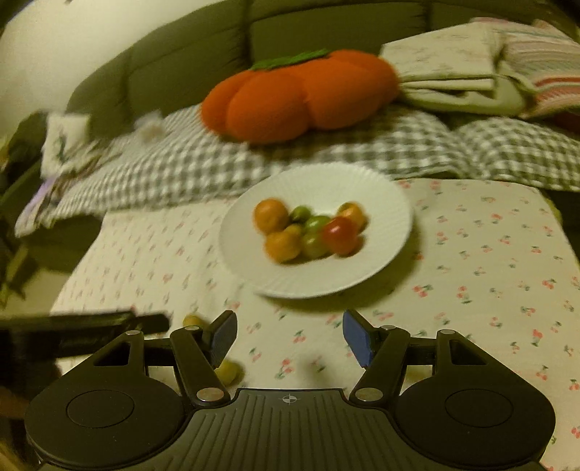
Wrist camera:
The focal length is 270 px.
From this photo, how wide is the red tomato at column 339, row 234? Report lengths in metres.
0.034
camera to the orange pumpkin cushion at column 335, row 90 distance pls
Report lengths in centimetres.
32.1
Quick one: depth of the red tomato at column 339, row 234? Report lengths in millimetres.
253
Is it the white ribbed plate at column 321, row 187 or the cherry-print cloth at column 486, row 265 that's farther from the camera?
white ribbed plate
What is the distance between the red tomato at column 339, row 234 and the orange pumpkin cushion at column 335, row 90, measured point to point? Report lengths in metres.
0.216
